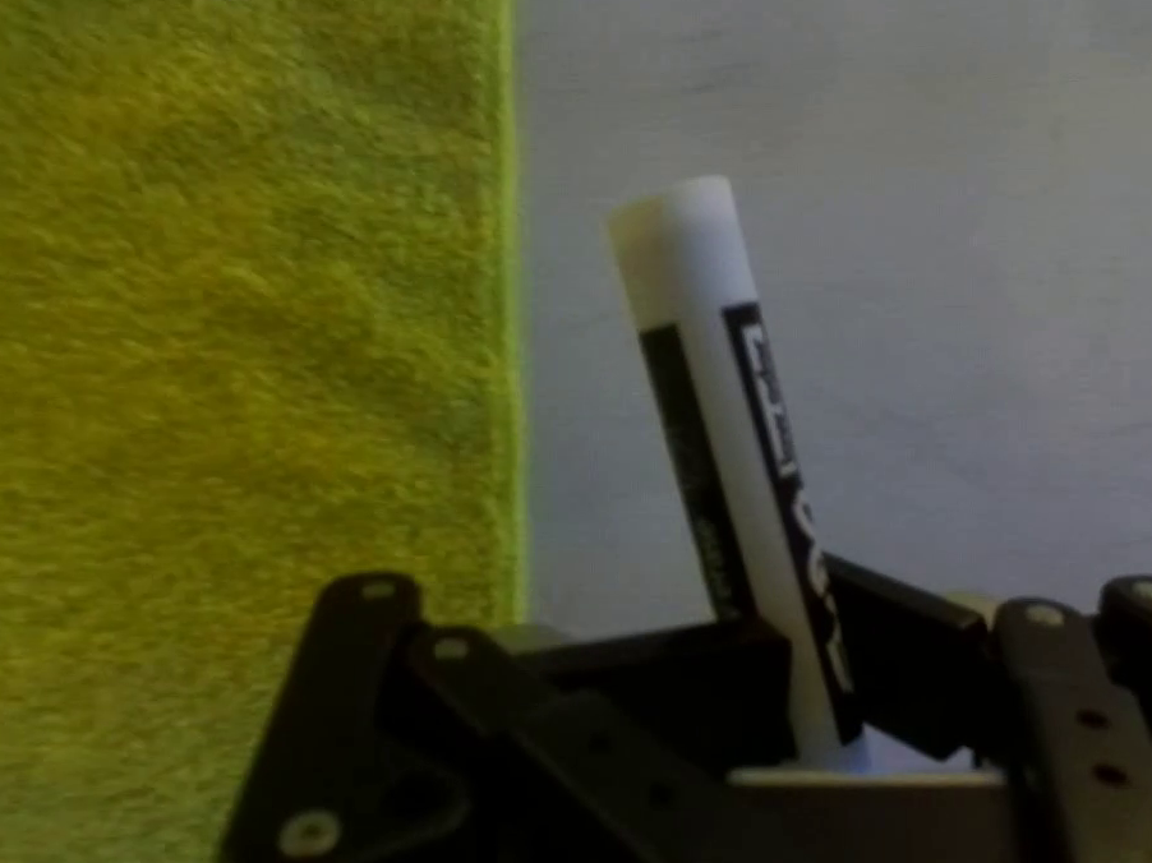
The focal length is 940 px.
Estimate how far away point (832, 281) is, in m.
0.196
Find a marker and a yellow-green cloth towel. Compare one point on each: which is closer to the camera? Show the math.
Marker: at (677, 236), depth ≈ 13.0 cm
Yellow-green cloth towel: at (138, 381), depth ≈ 18.5 cm
Depths: 13.0 < 18.5
Closer: marker
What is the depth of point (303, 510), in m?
0.187
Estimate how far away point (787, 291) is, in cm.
19.6
